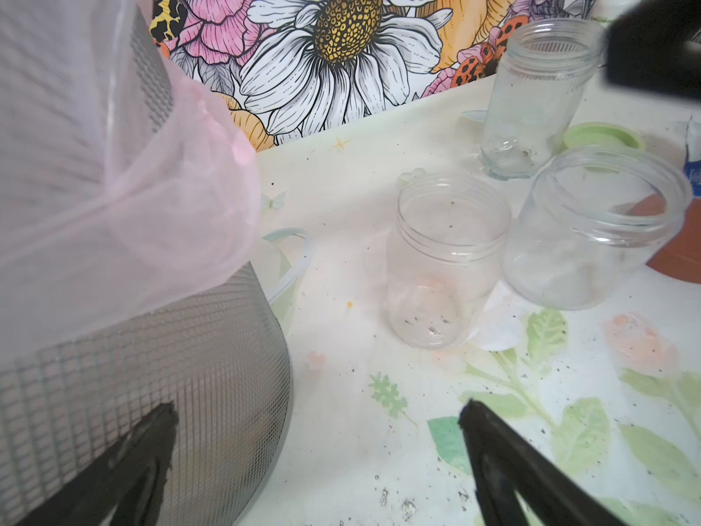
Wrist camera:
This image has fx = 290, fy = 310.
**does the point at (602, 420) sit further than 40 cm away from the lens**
No.

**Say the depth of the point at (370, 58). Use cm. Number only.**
44.7

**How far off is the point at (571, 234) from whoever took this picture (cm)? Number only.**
21.7

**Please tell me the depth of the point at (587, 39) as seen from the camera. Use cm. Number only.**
28.4

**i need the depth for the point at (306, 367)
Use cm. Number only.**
26.3

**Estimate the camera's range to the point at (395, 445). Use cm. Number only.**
22.6

